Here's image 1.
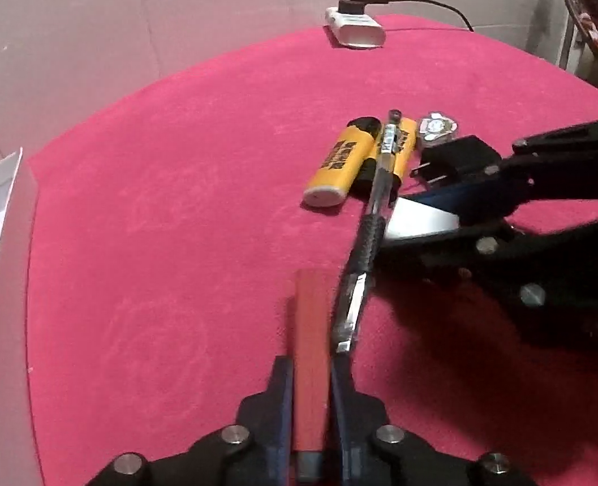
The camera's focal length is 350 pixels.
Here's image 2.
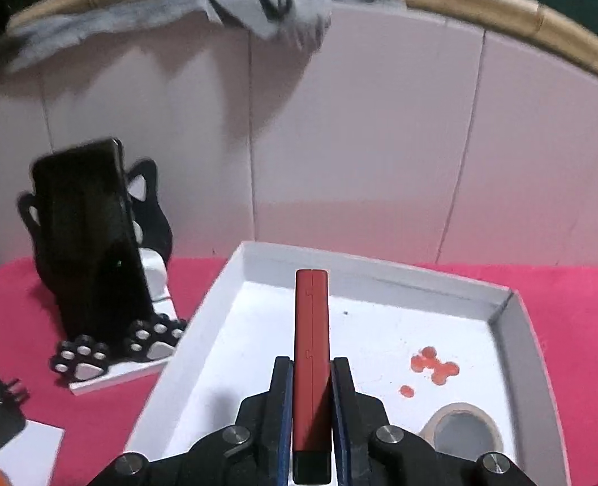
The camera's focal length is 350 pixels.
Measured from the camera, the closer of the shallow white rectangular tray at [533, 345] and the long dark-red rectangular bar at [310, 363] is the long dark-red rectangular bar.
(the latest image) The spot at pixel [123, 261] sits 22.0 cm from the camera.
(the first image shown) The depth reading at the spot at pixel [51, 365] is 12.8 cm.
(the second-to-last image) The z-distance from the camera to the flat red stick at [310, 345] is 11.2 cm.
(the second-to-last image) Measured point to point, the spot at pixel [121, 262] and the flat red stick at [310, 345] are 11.4 cm apart.
